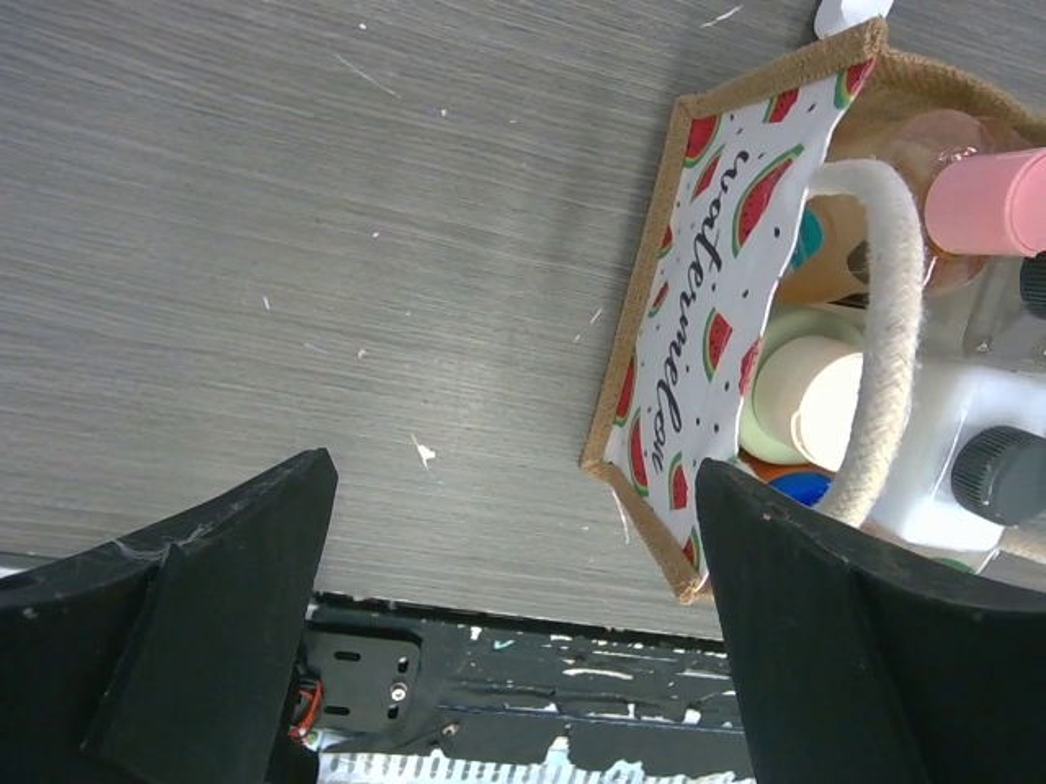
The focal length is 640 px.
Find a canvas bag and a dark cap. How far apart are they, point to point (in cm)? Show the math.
Canvas bag: pixel (670, 399), depth ~ 29.2 cm
Dark cap: pixel (1001, 469), depth ~ 22.6 cm
Gap across the image ~ 10.7 cm
Depth gap = 29.2 - 22.6 = 6.6 cm
Straight-line distance = sqrt(gap across the image**2 + depth gap**2) = sqrt(10.7**2 + 6.6**2) = 12.6 cm
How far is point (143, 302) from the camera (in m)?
0.34
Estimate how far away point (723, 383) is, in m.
0.24
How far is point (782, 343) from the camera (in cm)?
26.1
